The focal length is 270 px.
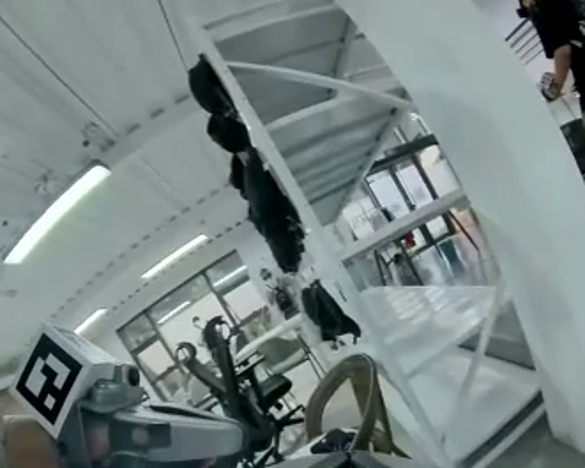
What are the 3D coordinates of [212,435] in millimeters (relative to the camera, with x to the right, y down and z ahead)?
(-72, 150, 173)

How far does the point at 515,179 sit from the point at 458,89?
264 mm

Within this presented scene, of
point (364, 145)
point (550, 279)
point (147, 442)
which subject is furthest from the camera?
point (364, 145)

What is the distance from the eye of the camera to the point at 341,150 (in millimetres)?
1159

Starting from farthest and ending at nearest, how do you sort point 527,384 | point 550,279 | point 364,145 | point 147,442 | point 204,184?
1. point 204,184
2. point 364,145
3. point 527,384
4. point 550,279
5. point 147,442

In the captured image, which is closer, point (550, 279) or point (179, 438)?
point (179, 438)

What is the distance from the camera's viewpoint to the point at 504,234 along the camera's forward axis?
586 millimetres

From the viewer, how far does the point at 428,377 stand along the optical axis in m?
1.131

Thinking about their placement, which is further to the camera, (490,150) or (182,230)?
(182,230)

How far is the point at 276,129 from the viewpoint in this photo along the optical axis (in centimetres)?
79.8

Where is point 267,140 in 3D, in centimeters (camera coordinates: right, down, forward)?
(-6.8, -24.7, 74.5)

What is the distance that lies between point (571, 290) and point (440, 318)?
0.499 m

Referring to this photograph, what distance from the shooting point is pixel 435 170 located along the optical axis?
177.08 inches

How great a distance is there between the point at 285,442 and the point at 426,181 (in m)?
4.501

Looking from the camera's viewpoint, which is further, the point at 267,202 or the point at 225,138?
the point at 225,138

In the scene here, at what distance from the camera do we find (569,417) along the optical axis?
41.6cm

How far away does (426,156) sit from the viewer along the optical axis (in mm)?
4604

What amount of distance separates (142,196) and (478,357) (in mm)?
3269

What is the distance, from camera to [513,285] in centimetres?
59.6

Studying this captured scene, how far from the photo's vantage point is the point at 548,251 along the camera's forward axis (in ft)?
1.553

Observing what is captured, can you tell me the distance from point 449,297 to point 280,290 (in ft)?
10.179

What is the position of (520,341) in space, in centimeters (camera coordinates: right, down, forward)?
(93.9, 39.1, 78.6)

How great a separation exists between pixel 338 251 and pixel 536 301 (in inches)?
22.43
